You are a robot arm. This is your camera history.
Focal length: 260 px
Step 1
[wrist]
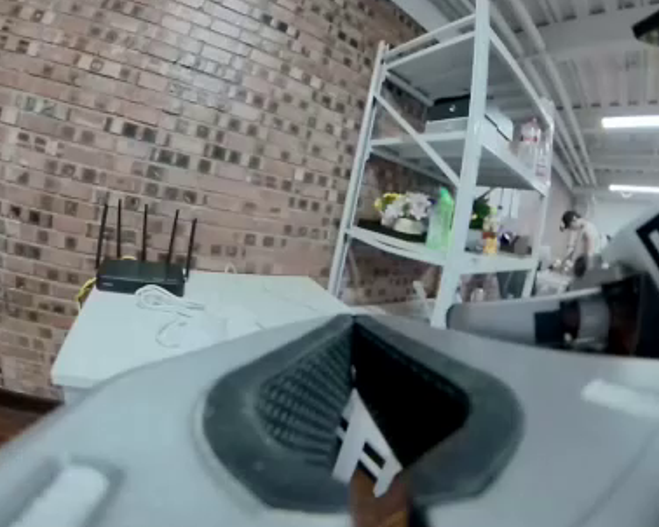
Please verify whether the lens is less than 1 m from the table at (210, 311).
Yes
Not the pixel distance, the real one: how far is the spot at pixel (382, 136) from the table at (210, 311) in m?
1.093 m
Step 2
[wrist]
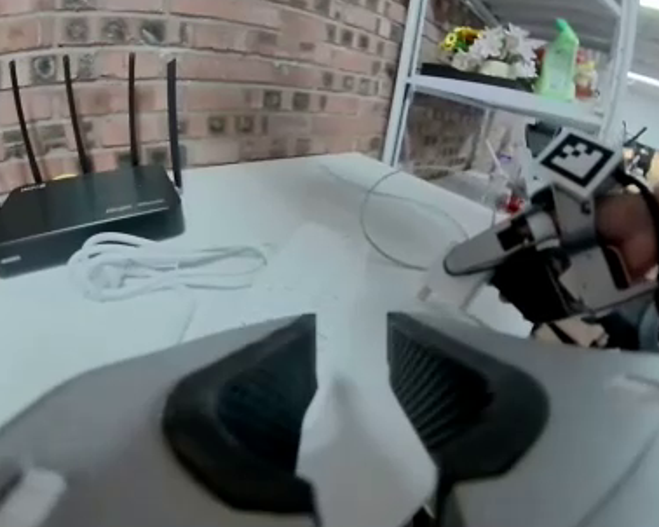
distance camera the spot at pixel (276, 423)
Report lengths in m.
0.104 m
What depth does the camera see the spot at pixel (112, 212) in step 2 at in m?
0.251 m
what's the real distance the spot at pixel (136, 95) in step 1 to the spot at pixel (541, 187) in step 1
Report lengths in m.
1.828 m
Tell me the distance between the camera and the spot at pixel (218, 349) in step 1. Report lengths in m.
0.086 m
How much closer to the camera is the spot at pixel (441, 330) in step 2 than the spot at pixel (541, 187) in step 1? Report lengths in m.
0.993 m
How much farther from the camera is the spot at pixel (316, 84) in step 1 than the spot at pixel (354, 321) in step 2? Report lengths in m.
0.691 m
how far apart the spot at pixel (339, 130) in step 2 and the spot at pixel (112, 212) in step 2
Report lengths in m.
0.590 m
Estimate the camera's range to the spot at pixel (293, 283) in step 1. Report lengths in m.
1.092 m
